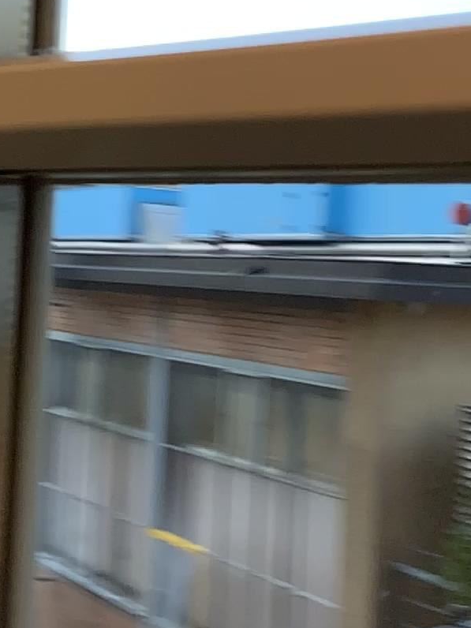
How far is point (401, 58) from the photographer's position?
261 millimetres

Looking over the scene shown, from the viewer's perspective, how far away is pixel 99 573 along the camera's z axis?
82cm

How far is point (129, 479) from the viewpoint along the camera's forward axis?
837mm

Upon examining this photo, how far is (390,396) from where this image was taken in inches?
47.3

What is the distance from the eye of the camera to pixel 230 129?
29 cm

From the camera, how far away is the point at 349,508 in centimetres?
116

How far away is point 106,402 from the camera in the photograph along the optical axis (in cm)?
81

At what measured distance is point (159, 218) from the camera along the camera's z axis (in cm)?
85

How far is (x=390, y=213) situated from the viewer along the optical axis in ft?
4.08

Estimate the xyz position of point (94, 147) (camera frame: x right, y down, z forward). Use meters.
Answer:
(-0.03, -0.04, 0.31)
